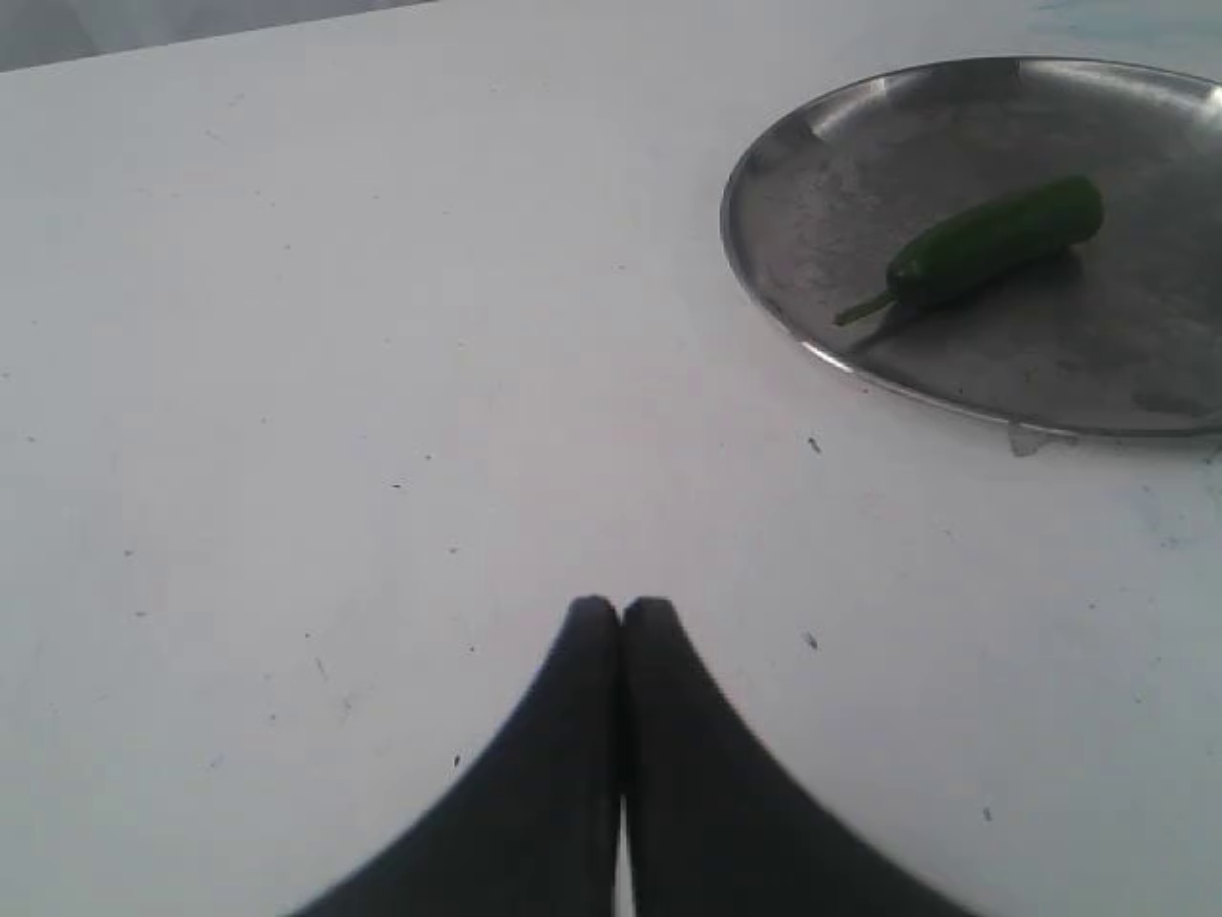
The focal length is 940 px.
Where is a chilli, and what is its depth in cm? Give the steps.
Position in the image: (993, 241)
Opposite edges: (950, 219), (979, 283)
Span in pixels = sqrt((979 - 950)**2 + (283 - 219)**2) = 70 px
Actual span ~ 2.6 cm
Depth = focal length * actual span / span in pixels = 940 * 2.6 / 70 = 34.9 cm
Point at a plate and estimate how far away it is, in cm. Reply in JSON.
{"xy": [802, 213], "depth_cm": 40.5}
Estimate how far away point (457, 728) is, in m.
0.244
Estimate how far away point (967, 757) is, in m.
0.227
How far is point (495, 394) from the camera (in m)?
0.342
